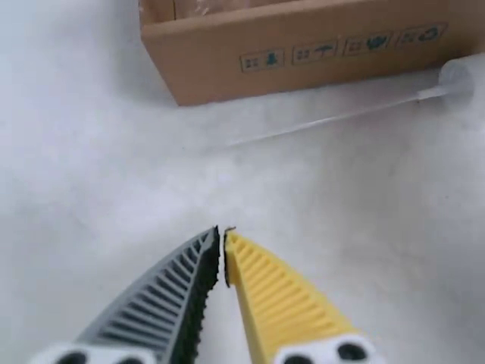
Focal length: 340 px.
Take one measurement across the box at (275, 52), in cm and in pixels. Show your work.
Real size ≈ 18.8 cm
Edge pixels: (148, 52), (477, 52)
Size in pixels = 477 - 148 = 329 px
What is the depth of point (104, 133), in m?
0.23
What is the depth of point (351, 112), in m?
0.21
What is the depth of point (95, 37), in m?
0.26
